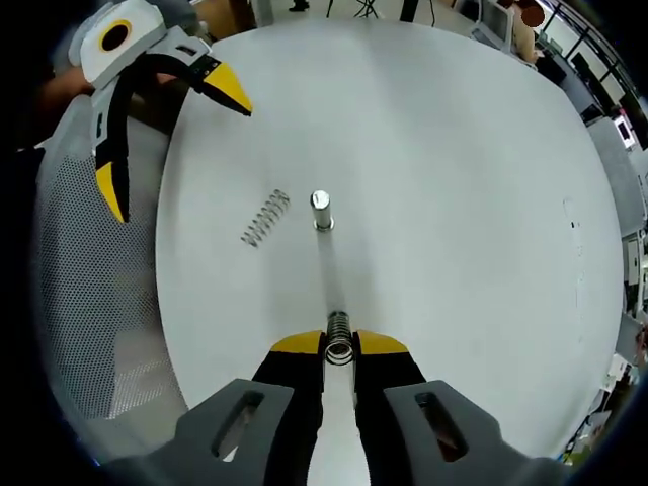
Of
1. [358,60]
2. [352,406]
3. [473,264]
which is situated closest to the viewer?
[352,406]

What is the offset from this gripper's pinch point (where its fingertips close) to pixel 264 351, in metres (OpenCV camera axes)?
(-0.059, 0.030, 0.027)

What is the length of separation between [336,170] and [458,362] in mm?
209

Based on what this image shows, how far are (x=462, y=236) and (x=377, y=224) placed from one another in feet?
0.27

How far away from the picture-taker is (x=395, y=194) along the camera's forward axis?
0.18 m

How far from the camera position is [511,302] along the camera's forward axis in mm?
157

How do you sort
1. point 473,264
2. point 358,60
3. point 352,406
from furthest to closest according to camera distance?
point 358,60 → point 473,264 → point 352,406

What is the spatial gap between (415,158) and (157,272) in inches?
11.10

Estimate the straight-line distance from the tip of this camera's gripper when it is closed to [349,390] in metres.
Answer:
0.07

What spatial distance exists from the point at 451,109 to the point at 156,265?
0.38 m

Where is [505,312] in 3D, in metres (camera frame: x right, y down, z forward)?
(0.176, 0.074, 0.156)

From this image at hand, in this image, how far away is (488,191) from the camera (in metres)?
0.18

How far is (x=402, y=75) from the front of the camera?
21.2cm

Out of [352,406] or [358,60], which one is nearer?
[352,406]

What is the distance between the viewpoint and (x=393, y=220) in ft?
0.57

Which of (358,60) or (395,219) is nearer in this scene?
(395,219)

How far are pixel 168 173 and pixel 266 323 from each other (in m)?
0.20

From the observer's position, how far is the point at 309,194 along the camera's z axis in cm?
17.7

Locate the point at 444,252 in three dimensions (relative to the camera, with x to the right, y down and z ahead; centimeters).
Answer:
(9.7, 1.1, 16.7)

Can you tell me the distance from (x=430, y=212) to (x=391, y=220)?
0.04m

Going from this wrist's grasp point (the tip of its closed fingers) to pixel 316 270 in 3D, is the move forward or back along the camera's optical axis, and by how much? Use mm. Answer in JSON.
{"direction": "forward", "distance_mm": 40}

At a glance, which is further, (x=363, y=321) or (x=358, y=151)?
(x=358, y=151)

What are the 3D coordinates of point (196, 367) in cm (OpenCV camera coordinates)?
(-12.8, 12.1, 14.6)

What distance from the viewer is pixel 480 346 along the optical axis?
0.15m

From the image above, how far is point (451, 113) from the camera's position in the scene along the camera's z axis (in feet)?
0.65

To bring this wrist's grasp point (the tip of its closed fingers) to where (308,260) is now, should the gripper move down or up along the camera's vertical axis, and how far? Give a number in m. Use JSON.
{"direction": "up", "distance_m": 0.045}

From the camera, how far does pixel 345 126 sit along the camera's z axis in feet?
0.63
